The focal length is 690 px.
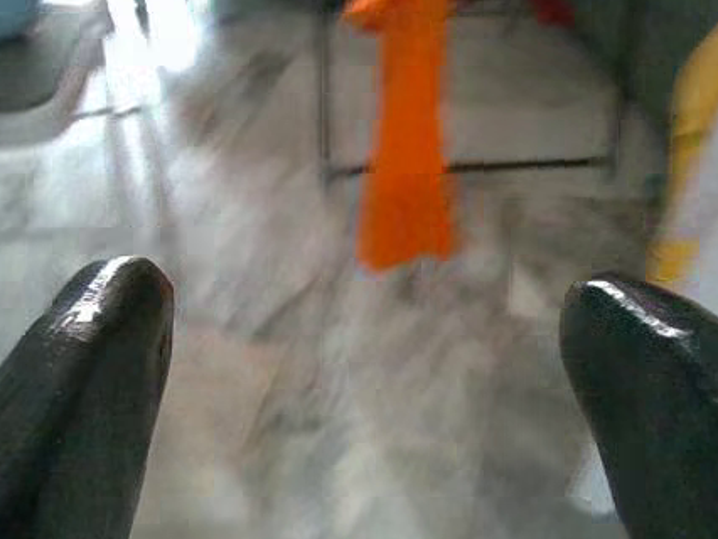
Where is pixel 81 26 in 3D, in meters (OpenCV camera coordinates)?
(-0.377, -0.332, 0.910)

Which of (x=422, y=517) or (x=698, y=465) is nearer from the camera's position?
(x=698, y=465)

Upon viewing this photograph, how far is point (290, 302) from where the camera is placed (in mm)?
1122

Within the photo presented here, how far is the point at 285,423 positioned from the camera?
0.954m

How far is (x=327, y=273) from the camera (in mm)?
1176

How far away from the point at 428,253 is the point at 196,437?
41.3 centimetres

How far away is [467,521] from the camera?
34.35 inches

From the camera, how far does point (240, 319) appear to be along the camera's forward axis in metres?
1.092

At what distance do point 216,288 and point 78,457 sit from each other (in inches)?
43.02

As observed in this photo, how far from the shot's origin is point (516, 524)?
87.2 cm

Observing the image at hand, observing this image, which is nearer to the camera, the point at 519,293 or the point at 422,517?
the point at 422,517

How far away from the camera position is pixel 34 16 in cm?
89.8

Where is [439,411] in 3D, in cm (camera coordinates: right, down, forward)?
(11.2, 20.0, 97.8)

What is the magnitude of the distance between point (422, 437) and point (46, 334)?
90.9 cm

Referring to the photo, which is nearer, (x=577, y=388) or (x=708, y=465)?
(x=708, y=465)

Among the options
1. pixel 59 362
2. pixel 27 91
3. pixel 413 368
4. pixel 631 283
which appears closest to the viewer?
pixel 59 362

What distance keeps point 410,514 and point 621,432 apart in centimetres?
83.9

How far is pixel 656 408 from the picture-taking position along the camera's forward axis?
7.9 cm

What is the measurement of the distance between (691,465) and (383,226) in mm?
720

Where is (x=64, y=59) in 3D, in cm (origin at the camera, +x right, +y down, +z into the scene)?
(-37.8, -27.0, 86.2)

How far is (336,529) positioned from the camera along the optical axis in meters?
0.860

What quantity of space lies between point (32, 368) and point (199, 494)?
2.871 ft

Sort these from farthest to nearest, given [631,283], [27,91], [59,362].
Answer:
[27,91] > [631,283] > [59,362]
